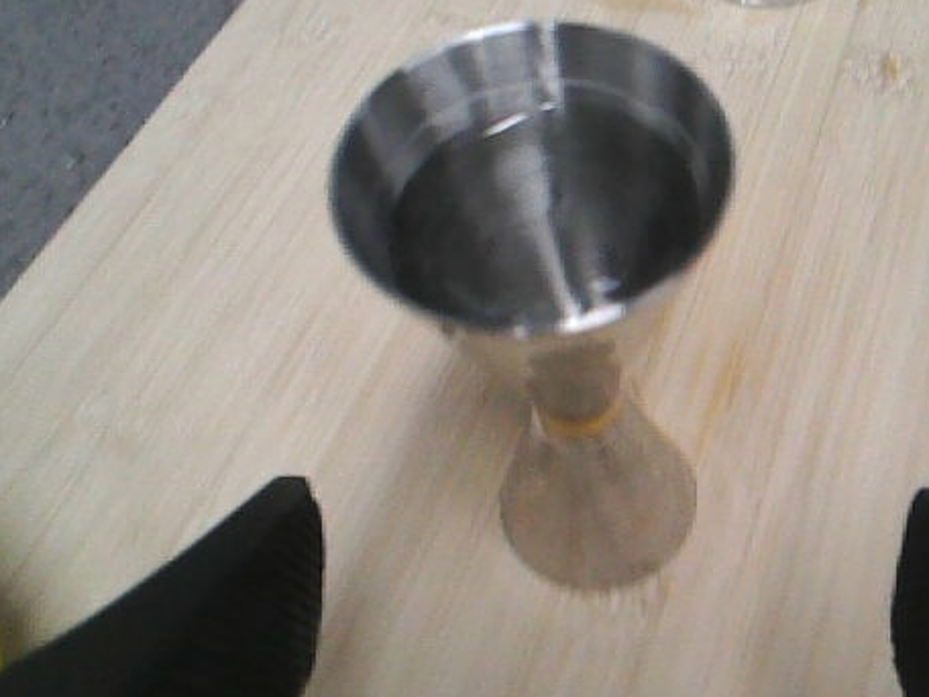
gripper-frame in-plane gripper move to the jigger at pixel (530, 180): left: 1.2 centimetres, up: 3.2 centimetres
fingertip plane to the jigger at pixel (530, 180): 4.6 centimetres
